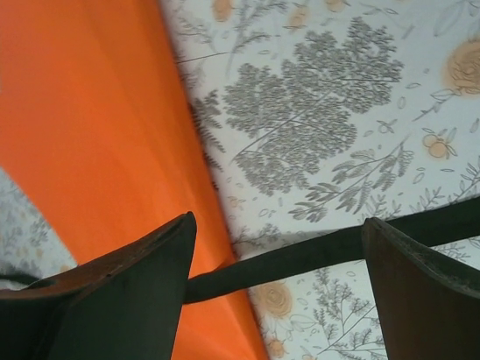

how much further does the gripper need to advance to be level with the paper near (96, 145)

0.144 m

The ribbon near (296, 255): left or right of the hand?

right

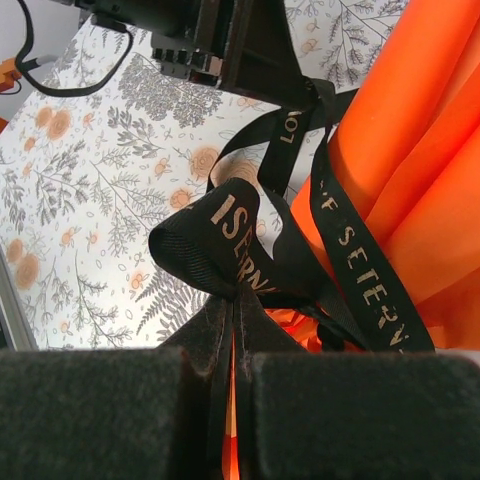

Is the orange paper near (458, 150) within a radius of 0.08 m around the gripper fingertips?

no

